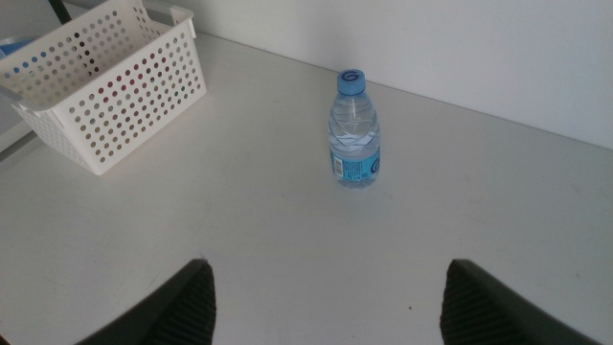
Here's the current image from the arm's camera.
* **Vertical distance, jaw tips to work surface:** 35 cm.
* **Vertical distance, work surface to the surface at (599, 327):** 0 cm.
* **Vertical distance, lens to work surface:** 46 cm.
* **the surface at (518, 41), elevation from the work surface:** 12 cm.
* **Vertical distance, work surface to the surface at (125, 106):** 9 cm.
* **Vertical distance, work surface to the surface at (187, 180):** 0 cm.
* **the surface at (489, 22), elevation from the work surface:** 14 cm.
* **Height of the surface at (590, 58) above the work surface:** 12 cm.
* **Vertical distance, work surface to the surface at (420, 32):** 11 cm.
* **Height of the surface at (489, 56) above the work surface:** 9 cm.
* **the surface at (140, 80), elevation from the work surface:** 11 cm.
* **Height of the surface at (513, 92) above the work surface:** 5 cm.
